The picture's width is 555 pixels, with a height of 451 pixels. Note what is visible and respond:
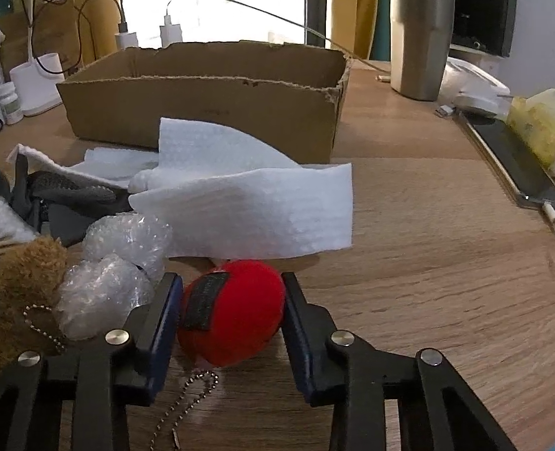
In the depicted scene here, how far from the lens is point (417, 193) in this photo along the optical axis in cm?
20.9

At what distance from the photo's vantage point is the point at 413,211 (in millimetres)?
195

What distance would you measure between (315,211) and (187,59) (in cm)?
26.6

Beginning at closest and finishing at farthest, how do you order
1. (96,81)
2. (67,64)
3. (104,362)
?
(104,362) → (96,81) → (67,64)

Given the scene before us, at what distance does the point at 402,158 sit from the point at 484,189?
0.080 meters

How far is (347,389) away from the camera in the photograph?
64mm

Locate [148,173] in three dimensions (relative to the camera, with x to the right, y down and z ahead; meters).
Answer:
(-0.070, -0.028, 0.153)

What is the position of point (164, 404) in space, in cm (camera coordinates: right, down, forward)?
(-4.3, 7.6, 10.4)

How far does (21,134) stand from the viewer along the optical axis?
278mm

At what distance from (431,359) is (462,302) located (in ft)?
0.306

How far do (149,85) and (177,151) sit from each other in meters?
0.073

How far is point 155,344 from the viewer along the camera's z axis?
0.249 ft

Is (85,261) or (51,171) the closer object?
(85,261)

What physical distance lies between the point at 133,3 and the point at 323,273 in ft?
6.718

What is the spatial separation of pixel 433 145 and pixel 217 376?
10.59 inches

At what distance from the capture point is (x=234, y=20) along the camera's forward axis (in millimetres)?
1532

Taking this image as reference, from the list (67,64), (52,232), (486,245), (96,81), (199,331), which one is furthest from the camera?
(67,64)

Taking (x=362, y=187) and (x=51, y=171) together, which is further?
(x=362, y=187)

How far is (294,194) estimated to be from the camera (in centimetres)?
12.4

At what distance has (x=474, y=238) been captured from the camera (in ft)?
0.581

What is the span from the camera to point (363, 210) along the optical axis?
0.195 metres

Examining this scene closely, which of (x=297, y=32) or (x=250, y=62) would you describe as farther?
(x=297, y=32)

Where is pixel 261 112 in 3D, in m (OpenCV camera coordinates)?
(-0.009, -0.072, 0.186)
